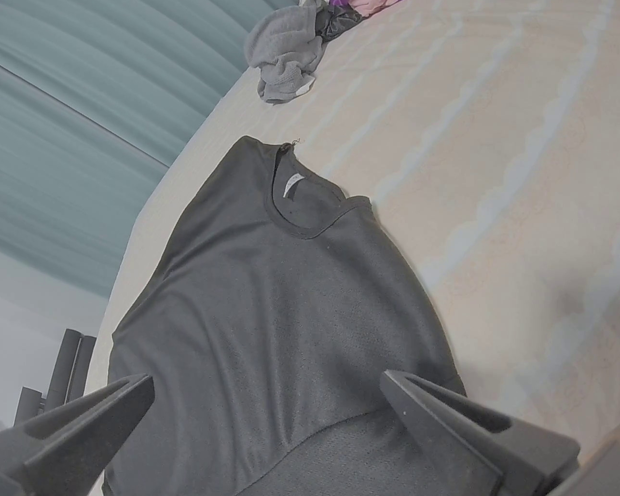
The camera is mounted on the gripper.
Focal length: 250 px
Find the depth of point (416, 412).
The depth is 71mm.
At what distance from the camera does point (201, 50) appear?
1123mm or so.
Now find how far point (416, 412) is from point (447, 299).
approx 77mm
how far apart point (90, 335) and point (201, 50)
My estimate is 2520mm.
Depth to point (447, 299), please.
131mm.
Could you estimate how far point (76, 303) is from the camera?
The depth is 1710mm.
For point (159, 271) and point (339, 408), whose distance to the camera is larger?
It would be point (159, 271).
